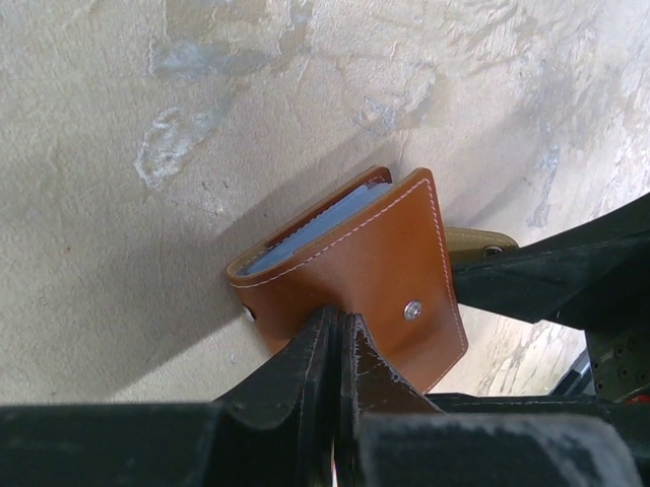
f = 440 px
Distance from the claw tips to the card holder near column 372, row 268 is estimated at 2 centimetres.
